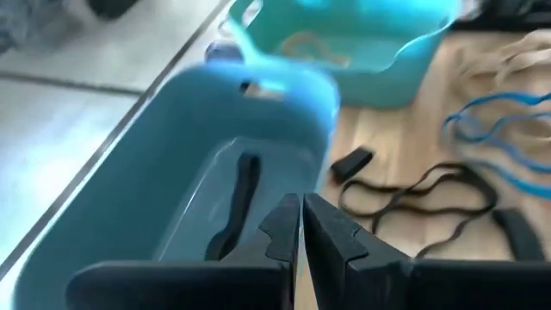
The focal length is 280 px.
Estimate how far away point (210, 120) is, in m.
0.353
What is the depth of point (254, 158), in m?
0.332
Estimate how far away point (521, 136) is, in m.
0.310
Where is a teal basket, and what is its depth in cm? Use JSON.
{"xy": [383, 34], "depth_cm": 44.9}
